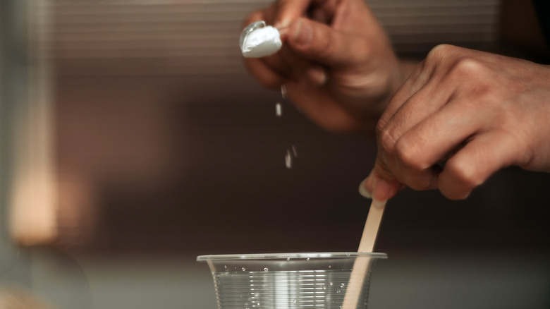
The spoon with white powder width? About 19 millimeters.
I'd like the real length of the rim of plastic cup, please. About 82 millimeters.
